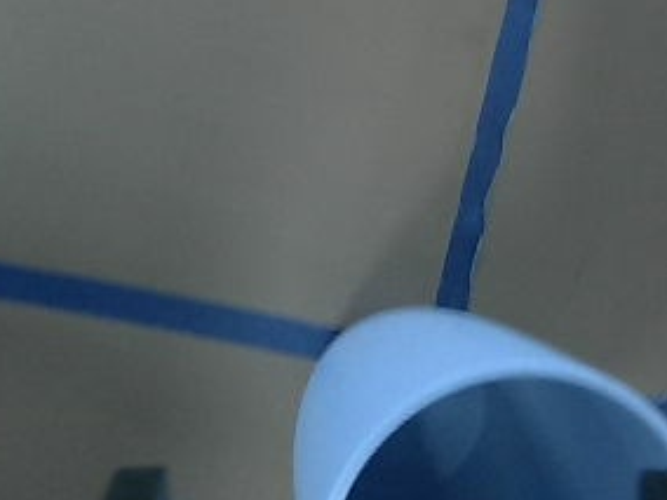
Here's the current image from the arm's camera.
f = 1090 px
Please give distance of the spot at pixel [461, 62] from the spot at pixel [182, 142]. Answer in centimeters. No need to be exact.

8 cm

Could you estimate how far the spot at pixel [473, 247] is from the camera in centimeters? No need to be exact.

31 cm

Give the depth of the spot at pixel [182, 142] relative to the camera. Answer in centimeters. No need to be exact.

29 cm

depth from camera for the spot at pixel [73, 372]
Answer in centimeters. No need to be exact.

30 cm

I want to know how far the spot at pixel [252, 142] is from the camera. Answer in centimeters. No need to be exact.

30 cm

